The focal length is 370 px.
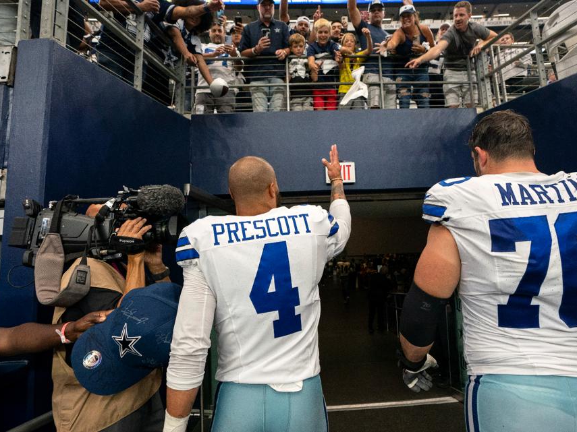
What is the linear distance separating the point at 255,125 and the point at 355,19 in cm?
222

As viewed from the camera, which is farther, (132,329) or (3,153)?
(3,153)

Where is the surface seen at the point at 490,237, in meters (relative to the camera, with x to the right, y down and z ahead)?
(0.75, 0.08, 1.28)

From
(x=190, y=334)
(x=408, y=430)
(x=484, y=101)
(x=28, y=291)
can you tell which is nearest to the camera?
(x=190, y=334)

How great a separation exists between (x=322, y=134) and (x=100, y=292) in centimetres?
367

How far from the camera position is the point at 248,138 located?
16.4 feet

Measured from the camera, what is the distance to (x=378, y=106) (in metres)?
5.09

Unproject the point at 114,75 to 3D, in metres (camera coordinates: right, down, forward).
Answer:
(-1.58, -1.29, 3.53)

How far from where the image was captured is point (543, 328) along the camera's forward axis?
1.26 meters

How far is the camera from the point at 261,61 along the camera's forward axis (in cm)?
560

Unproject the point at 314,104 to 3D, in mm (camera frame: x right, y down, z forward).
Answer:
(402, -1677, 5495)

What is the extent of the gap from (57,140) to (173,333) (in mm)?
2007

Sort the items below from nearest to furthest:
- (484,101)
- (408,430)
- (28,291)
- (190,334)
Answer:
1. (190,334)
2. (28,291)
3. (408,430)
4. (484,101)

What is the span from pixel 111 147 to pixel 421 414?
4.61 metres

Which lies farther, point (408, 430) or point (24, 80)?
point (408, 430)

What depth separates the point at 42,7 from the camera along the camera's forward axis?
2928mm

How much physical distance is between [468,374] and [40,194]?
9.22ft

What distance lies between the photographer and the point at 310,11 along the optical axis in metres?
17.9

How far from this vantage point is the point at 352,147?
16.2 ft

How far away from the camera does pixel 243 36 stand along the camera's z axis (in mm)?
5405

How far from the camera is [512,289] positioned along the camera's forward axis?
4.14 feet

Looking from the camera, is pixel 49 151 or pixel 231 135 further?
pixel 231 135

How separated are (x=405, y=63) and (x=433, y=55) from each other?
0.46 m
